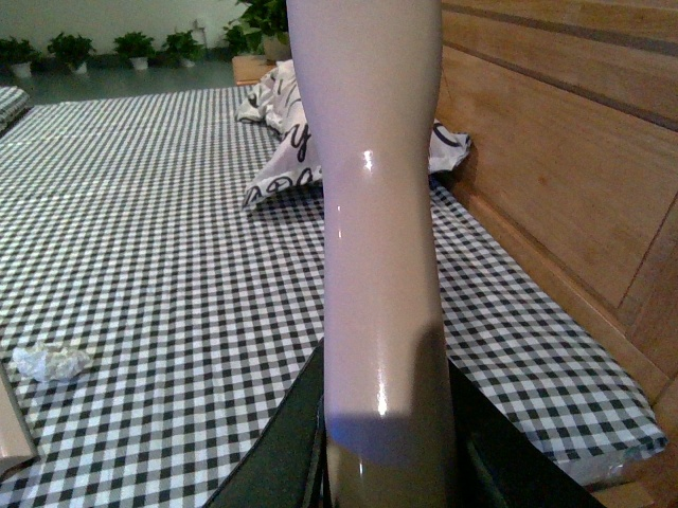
Weighing the beige-pink brush handle @ (375, 212) against the point at (200, 439) for camera distance, the nearer is the beige-pink brush handle @ (375, 212).
Weighing the point at (462, 291) against the point at (452, 351) for camera distance, the nearer is the point at (452, 351).
Weighing the point at (581, 40) against the point at (666, 272) for camera distance, the nearer is the point at (666, 272).
Judging by eye, the point at (514, 370) is 18.2 inches from the camera.
The range from the camera to the point at (278, 326) is 20.9 inches.
The direct distance between the point at (278, 326) and the beige-pink brush handle @ (375, 212) works out to 18.2 inches.
